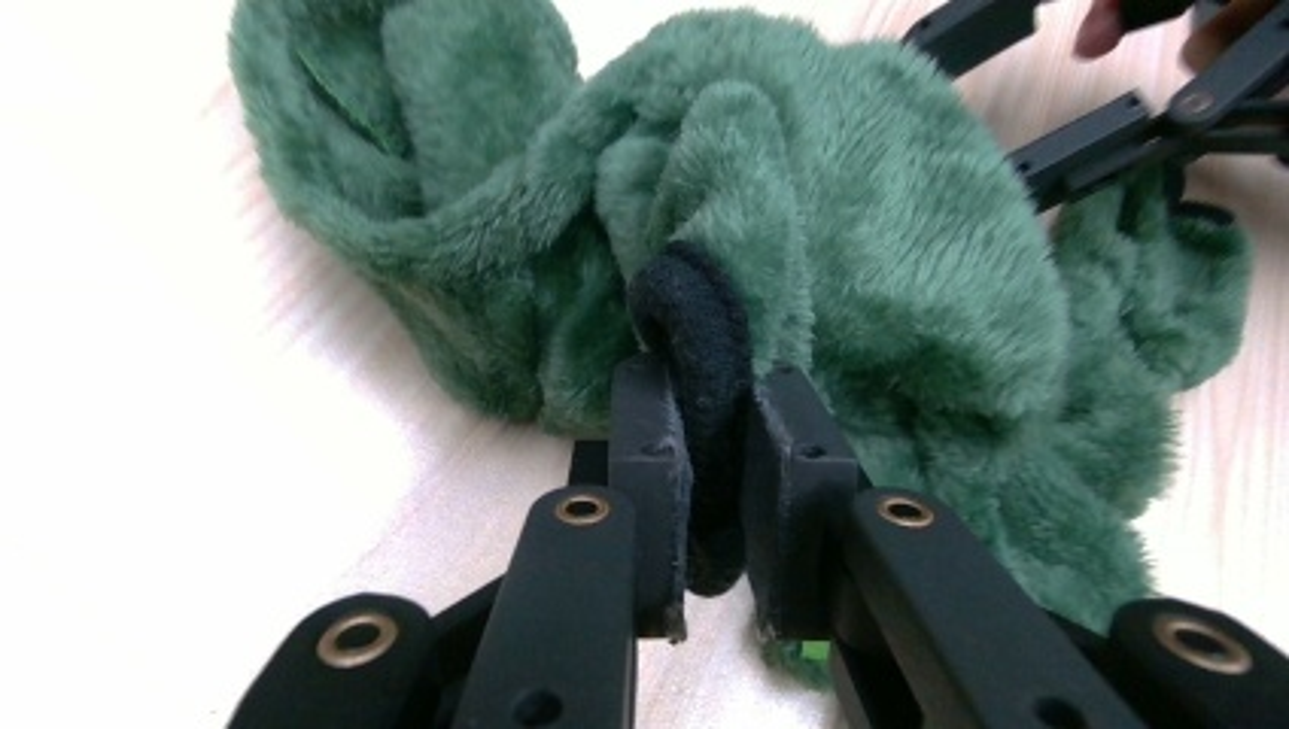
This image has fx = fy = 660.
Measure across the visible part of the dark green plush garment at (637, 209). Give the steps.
Real size ≈ 22.6 cm
Edge pixels: (234, 69), (1169, 396)
Size in pixels = √((1169 − 234)² + (396 − 69)²) = 991 px
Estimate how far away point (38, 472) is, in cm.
13.3
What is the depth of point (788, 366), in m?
0.096
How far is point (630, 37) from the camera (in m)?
0.226
